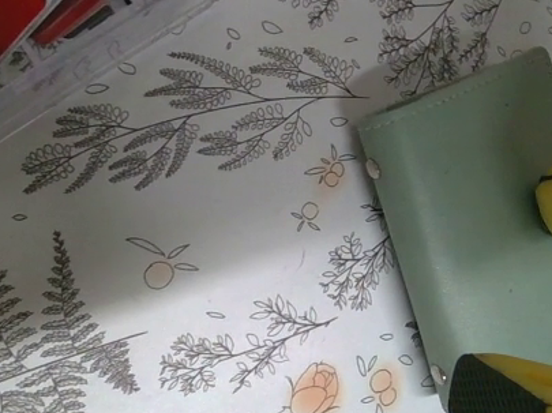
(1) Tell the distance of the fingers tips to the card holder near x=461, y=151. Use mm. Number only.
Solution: 112
